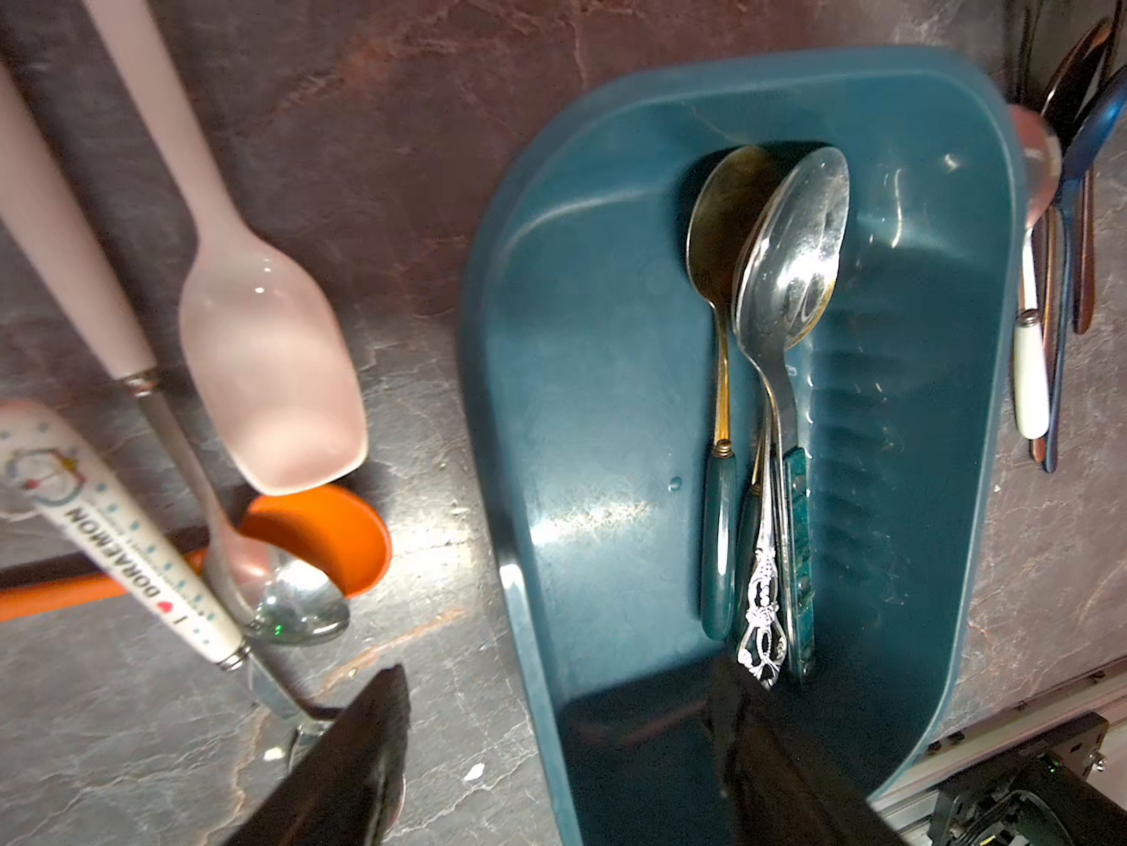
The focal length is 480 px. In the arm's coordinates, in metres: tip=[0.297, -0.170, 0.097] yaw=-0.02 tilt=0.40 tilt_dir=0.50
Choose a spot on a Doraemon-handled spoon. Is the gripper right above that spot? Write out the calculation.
Doraemon-handled spoon: at (132, 541)
Spot straight below the gripper: (535, 627)
Gap right in the image ≈ -0.091 m
Gap up in the image ≈ 0.015 m
Image right, in the arm's axes = (cos(yaw), sin(yaw)) = (cos(-0.02), sin(-0.02)) = (1.000, -0.020)
Image up, in the arm's axes = (-sin(yaw), cos(yaw)) = (0.020, 1.000)
Move = gap right × image right + gap up × image up = -0.091 × (1.000, -0.020) + 0.015 × (0.020, 1.000) = (-0.091, 0.017) m
Goal = tip + move = (0.297, -0.170) + (-0.091, 0.017) = (0.206, -0.153) m
Length of the move = √((-0.091)² + 0.017²) = 0.093 m
Lined up (within 0.02 m)? 0.093 ≥ 0.02, so no
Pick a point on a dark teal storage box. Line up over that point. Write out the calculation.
Dark teal storage box: at (593, 381)
Spot straight below the gripper: (535, 627)
Gap right in the image ≈ 0.041 m
Gap up in the image ≈ 0.040 m
Image right, in the arm's axes = (cos(yaw), sin(yaw)) = (cos(-0.02), sin(-0.02)) = (1.000, -0.020)
Image up, in the arm's axes = (-sin(yaw), cos(yaw)) = (0.020, 1.000)
Move = gap right × image right + gap up × image up = 0.041 × (1.000, -0.020) + 0.040 × (0.020, 1.000) = (0.042, 0.039) m
Goal = tip + move = (0.297, -0.170) + (0.042, 0.039) = (0.339, -0.131) m
Length of the move = √(0.042² + 0.039²) = 0.057 m
Lined up before the move (within 0.02 m)? 0.057 ≥ 0.02, so no
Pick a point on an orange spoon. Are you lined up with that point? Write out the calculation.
Orange spoon: at (322, 534)
Spot straight below the gripper: (535, 627)
Gap right in the image ≈ -0.051 m
Gap up in the image ≈ 0.004 m
Image right, in the arm's axes = (cos(yaw), sin(yaw)) = (cos(-0.02), sin(-0.02)) = (1.000, -0.020)
Image up, in the arm's axes = (-sin(yaw), cos(yaw)) = (0.020, 1.000)
Move = gap right × image right + gap up × image up = -0.051 × (1.000, -0.020) + 0.004 × (0.020, 1.000) = (-0.051, 0.005) m
Goal = tip + move = (0.297, -0.170) + (-0.051, 0.005) = (0.246, -0.165) m
Length of the move = √((-0.051)² + 0.005²) = 0.051 m
Lined up (within 0.02 m)? 0.051 ≥ 0.02, so no
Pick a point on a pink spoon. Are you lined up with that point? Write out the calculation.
Pink spoon: at (271, 366)
Spot straight below the gripper: (535, 627)
Gap right in the image ≈ -0.056 m
Gap up in the image ≈ 0.053 m
Image right, in the arm's axes = (cos(yaw), sin(yaw)) = (cos(-0.02), sin(-0.02)) = (1.000, -0.020)
Image up, in the arm's axes = (-sin(yaw), cos(yaw)) = (0.020, 1.000)
Move = gap right × image right + gap up × image up = -0.056 × (1.000, -0.020) + 0.053 × (0.020, 1.000) = (-0.055, 0.054) m
Goal = tip + move = (0.297, -0.170) + (-0.055, 0.054) = (0.242, -0.116) m
Length of the move = √((-0.055)² + 0.054²) = 0.077 m
Lined up (within 0.02 m)? 0.077 ≥ 0.02, so no
